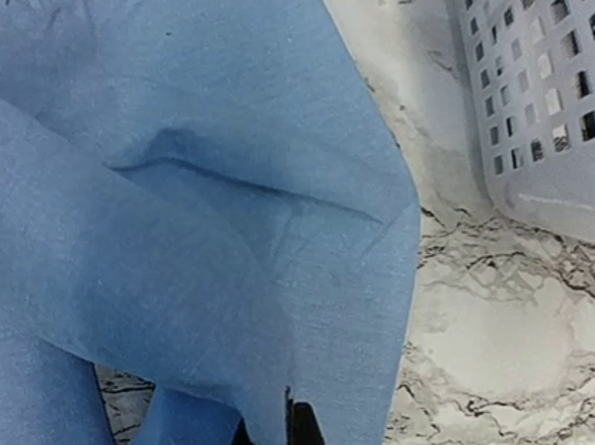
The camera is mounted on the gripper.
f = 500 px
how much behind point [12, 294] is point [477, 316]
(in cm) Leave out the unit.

6.4

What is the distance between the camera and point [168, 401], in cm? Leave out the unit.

13.0

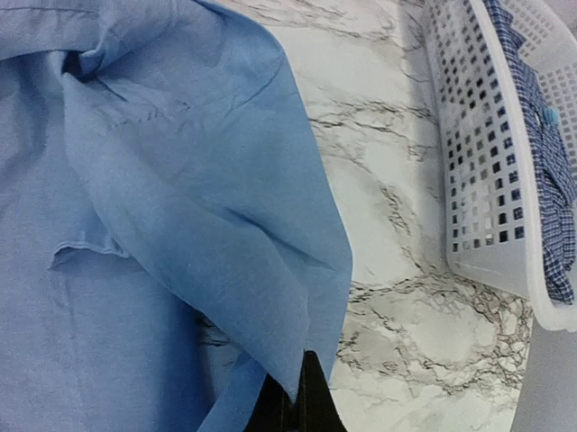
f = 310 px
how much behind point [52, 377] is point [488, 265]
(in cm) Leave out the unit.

3.7

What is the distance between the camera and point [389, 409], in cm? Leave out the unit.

19.0

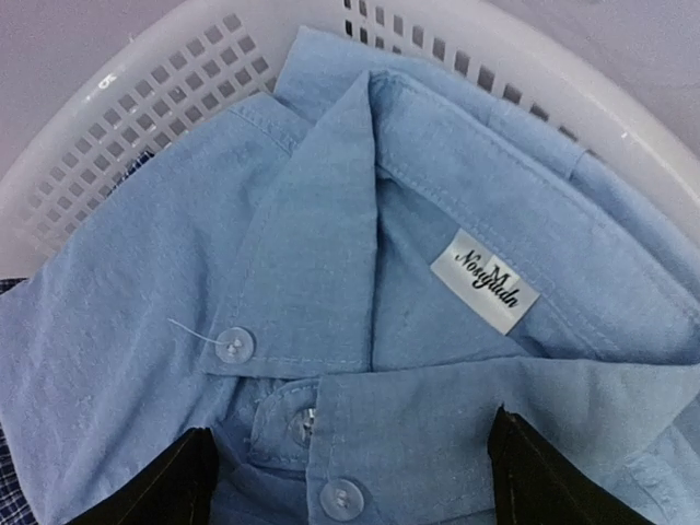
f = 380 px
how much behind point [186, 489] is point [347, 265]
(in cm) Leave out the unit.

3.5

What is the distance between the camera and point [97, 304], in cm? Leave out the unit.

11.8

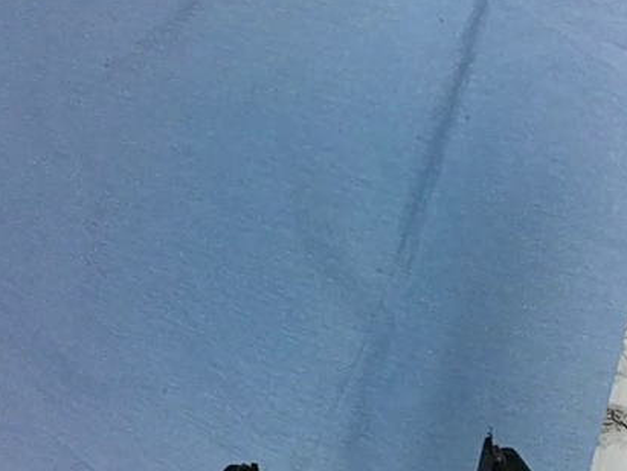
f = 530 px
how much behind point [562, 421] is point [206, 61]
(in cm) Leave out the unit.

5.9

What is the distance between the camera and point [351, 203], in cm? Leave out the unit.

20.9

